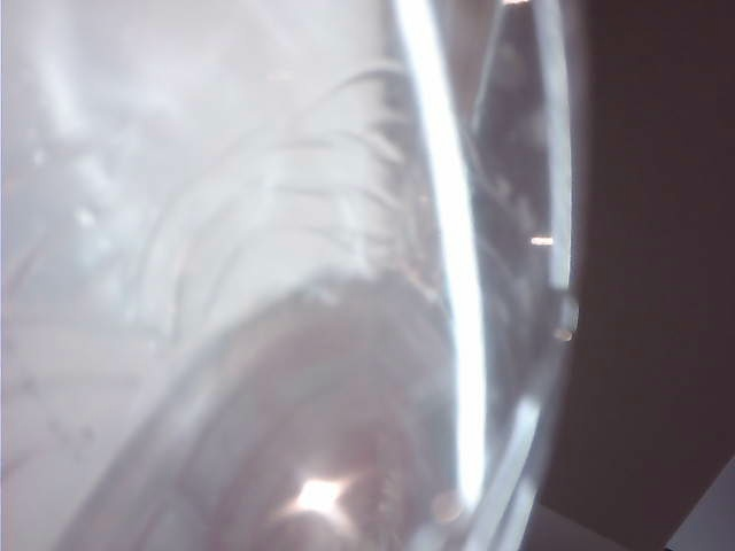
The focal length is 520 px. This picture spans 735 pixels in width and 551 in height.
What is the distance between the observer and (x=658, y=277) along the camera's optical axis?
0.494m

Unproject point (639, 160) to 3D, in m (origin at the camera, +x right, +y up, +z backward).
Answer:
(0.234, 0.100, -0.463)

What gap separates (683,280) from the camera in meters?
0.482

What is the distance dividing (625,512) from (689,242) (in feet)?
1.156

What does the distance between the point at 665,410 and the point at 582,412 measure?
87 mm

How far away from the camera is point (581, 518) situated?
0.668m

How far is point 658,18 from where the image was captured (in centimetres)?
41.4

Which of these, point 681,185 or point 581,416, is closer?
point 681,185

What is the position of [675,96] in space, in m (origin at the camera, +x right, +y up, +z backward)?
(0.247, 0.145, -0.429)

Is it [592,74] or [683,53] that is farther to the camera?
[592,74]

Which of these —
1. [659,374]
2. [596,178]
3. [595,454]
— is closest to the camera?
[596,178]

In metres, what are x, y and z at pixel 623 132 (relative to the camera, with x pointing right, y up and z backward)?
(0.219, 0.124, -0.462)

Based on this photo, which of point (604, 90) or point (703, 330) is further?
point (703, 330)

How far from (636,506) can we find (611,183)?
39.0 centimetres

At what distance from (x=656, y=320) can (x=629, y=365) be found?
0.201ft

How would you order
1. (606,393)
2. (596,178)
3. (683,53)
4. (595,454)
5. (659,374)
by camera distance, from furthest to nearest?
(595,454), (606,393), (659,374), (596,178), (683,53)

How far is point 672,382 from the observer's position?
1.730 feet

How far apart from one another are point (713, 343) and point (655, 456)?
0.158 meters

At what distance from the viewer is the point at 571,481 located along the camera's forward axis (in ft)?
2.143

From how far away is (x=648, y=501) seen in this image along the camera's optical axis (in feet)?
1.975

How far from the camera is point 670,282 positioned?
490mm

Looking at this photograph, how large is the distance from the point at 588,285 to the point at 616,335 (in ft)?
0.198

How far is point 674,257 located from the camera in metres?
0.479
